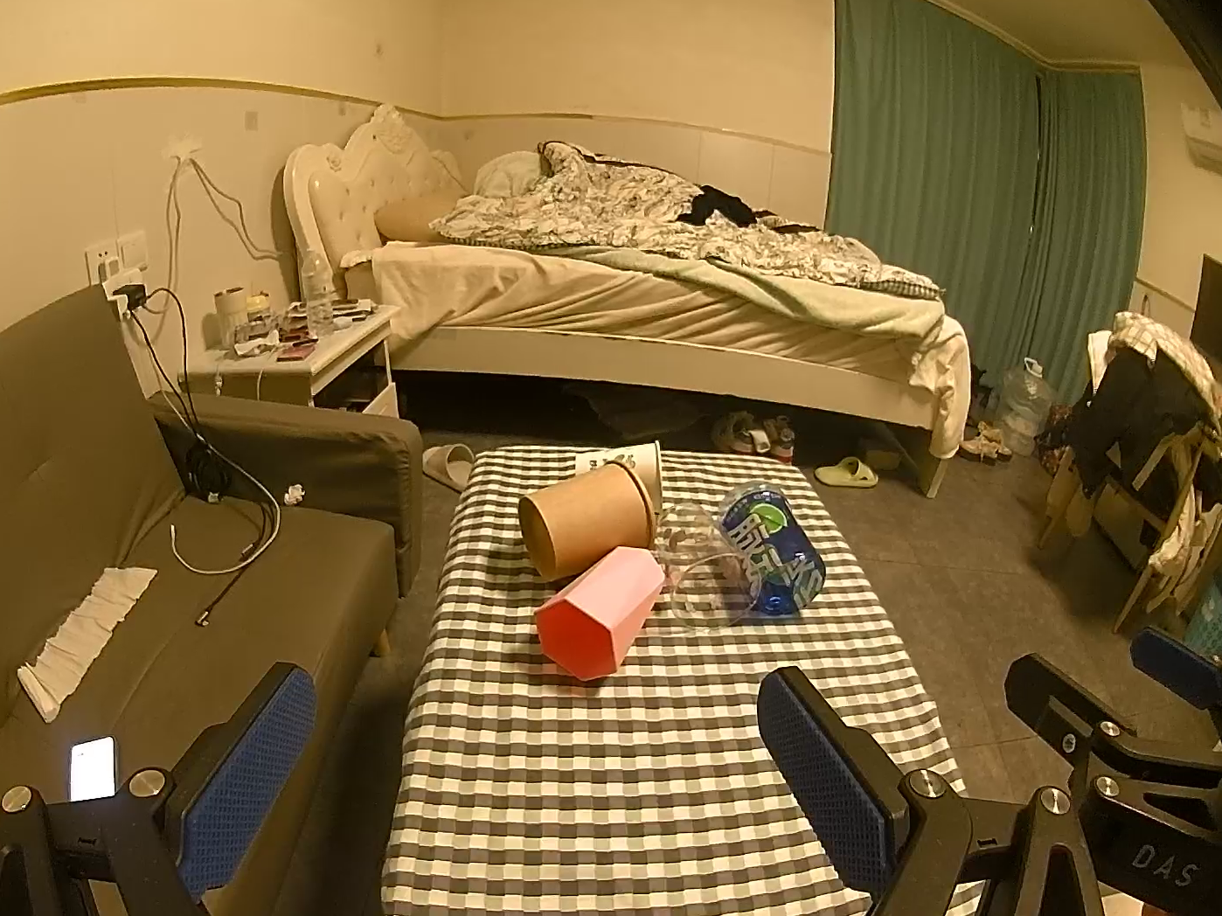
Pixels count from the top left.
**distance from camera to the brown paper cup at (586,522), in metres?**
0.414 m

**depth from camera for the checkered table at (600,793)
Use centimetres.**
29.8 cm

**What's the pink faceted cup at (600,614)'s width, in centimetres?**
6.0 cm

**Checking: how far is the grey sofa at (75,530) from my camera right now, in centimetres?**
64.1 cm

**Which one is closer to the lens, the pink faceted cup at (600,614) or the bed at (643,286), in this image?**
The pink faceted cup

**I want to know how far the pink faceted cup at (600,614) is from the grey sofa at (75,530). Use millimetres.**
848 mm

